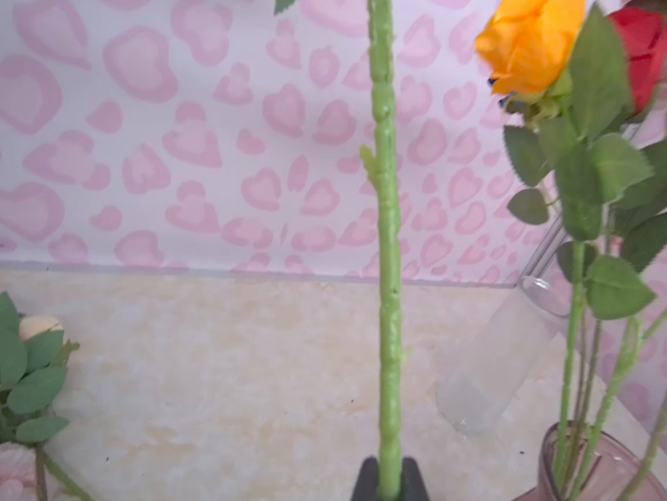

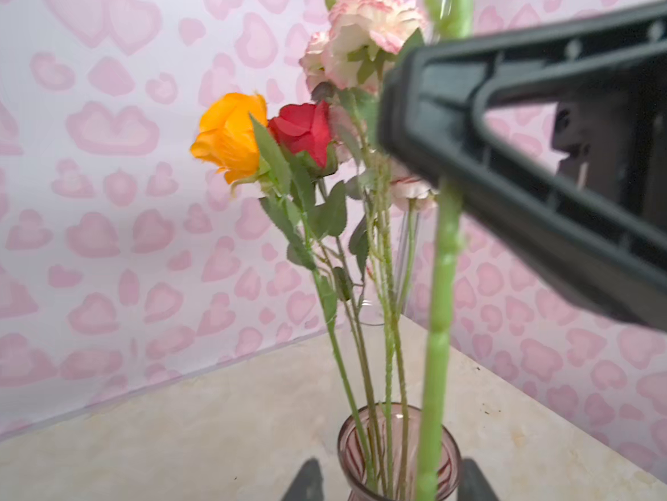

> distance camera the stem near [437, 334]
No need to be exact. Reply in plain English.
The distance from the camera to the stem near [437, 334] is 3 inches.
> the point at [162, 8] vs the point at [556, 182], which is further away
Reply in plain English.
Comparing the point at [556, 182] and the point at [162, 8], the more distant object is the point at [162, 8].
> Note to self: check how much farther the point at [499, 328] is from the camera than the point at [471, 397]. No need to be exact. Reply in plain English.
Along the optical axis, the point at [499, 328] is offset behind the point at [471, 397] by 5 inches.
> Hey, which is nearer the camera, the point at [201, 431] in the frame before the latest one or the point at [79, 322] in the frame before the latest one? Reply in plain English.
Of the point at [201, 431] in the frame before the latest one and the point at [79, 322] in the frame before the latest one, nearest the camera position is the point at [201, 431] in the frame before the latest one.
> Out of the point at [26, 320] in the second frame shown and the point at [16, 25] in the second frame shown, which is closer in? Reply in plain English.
Between the point at [26, 320] in the second frame shown and the point at [16, 25] in the second frame shown, the one closer to the camera is the point at [16, 25] in the second frame shown.
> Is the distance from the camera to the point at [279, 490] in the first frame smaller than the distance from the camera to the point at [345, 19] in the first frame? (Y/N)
Y
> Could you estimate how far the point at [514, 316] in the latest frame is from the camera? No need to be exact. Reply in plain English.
Seen from the camera, the point at [514, 316] in the latest frame lies at a depth of 30 inches.
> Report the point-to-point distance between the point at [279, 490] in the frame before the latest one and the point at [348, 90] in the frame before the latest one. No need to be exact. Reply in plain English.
The point at [279, 490] in the frame before the latest one and the point at [348, 90] in the frame before the latest one are 18 inches apart.
